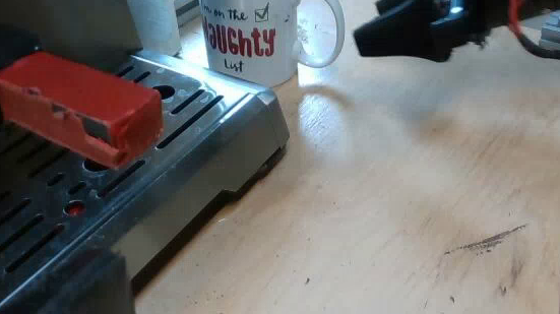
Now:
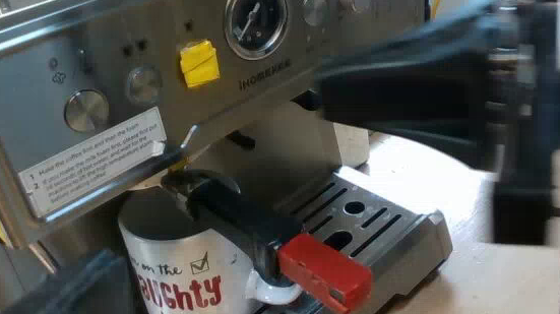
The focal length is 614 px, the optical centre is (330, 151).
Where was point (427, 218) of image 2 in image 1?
[255, 97]
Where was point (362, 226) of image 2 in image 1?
[172, 112]
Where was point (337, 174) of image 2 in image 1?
[137, 57]
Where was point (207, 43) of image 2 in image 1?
out of view
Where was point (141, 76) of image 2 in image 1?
out of view
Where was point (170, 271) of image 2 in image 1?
out of view
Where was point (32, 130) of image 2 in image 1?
out of view
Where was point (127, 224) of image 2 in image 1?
out of view
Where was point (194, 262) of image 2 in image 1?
out of view
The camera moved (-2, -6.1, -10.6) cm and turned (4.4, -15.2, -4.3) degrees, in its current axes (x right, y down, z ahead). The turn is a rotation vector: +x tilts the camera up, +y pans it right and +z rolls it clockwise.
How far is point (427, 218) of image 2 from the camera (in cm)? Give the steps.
Match in image 1: (255, 97)
Lens distortion: small
Without the rotation = (255, 97) rotated by (-4.4, 15.2, 4.3) degrees = (421, 145)
Disparity in y = 145 - 218 = -73 px
Pixels from centre = 145 - 151 = -6 px
Depth = (focal length * move down - pixels from centre * move ahead) / disparity = (614 * (-6.1) - (-6) * (-10.6)) / (-73) = (-3745.4 - 63.6) / (-73) = -3809 / (-73) = 52.2 cm
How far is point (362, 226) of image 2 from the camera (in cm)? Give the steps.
Match in image 1: (172, 112)
Lens distortion: small
Without the rotation = (172, 112) rotated by (-4.4, 15.2, 4.3) degrees = (340, 155)
Disparity in y = 155 - 226 = -71 px
Pixels from centre = 155 - 151 = 4 px
Depth = (focal length * move down - pixels from centre * move ahead) / disparity = (614 * (-6.1) - 4 * (-10.6)) / (-71) = (-3745.4 - (-42.4)) / (-71) = -3703 / (-71) = 52.2 cm
